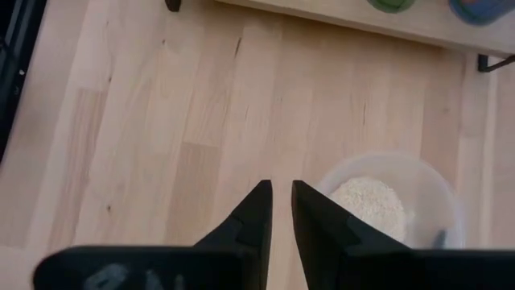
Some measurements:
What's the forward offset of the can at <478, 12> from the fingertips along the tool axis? approx. 0.210 metres
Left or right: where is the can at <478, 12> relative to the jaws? right
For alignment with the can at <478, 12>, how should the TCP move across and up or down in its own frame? 0.223 metres to the right and 0.091 metres up
